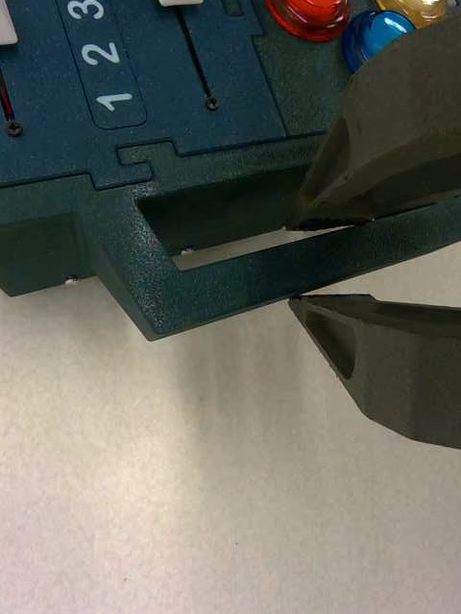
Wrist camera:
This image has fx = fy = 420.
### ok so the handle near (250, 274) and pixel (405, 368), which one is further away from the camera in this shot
The handle near (250, 274).

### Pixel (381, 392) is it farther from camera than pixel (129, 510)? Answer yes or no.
No.

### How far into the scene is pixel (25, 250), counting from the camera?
119mm.

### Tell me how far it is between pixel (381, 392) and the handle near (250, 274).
52mm.

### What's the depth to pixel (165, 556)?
180mm.

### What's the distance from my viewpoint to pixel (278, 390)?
205mm.

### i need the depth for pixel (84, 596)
169mm.

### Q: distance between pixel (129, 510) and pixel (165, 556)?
25mm.

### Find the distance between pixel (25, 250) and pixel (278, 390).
132mm.

